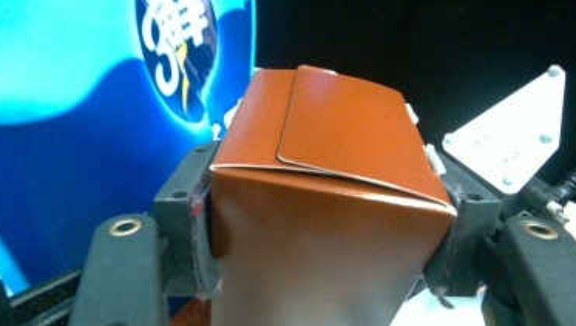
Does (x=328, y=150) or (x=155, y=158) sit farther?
(x=155, y=158)

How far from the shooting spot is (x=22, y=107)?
0.06 m

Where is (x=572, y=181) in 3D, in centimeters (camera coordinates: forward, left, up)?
(19.3, -16.1, -1.0)

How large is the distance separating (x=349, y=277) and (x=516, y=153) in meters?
0.16

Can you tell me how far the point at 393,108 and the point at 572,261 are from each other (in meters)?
0.07

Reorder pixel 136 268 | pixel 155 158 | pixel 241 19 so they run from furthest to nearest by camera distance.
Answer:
pixel 241 19, pixel 155 158, pixel 136 268

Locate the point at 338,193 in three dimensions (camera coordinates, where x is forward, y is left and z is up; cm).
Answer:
(7.3, -1.1, -0.7)

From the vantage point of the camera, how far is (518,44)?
63.4 centimetres

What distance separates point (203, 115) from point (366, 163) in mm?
80

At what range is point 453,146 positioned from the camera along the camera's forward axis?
0.716 feet

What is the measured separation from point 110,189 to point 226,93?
0.09m

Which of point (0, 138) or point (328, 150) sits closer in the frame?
point (0, 138)

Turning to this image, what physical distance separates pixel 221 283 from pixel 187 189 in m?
0.03

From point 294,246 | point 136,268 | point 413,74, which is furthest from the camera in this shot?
point 413,74

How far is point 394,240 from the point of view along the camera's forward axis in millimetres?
79

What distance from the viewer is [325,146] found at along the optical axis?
8.4 centimetres

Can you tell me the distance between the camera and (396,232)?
0.255ft

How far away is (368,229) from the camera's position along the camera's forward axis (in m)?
0.08

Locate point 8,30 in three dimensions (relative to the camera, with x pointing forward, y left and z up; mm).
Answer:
(58, 51, 24)

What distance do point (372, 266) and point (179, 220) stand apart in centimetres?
4.8

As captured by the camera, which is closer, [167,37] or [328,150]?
[328,150]

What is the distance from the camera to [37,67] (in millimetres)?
65

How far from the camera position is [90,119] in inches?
3.09
